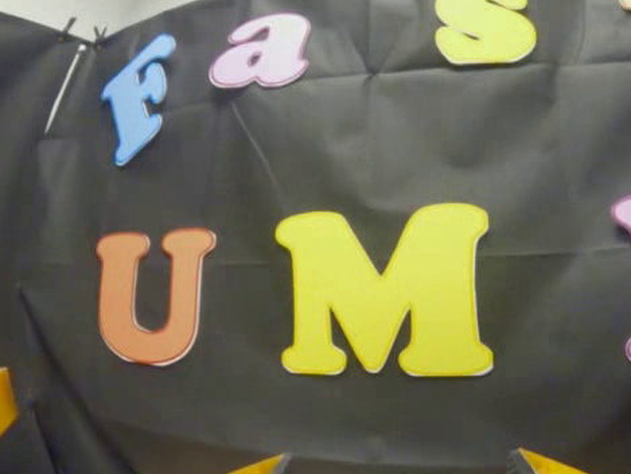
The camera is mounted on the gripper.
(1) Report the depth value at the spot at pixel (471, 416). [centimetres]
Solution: 57.1
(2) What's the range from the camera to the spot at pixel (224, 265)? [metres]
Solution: 0.781
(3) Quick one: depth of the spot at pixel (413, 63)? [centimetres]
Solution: 74.6
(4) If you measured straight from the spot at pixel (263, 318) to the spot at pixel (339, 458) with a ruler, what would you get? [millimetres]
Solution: 302
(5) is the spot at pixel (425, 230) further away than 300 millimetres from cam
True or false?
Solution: True.
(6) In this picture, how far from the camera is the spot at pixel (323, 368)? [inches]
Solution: 26.5
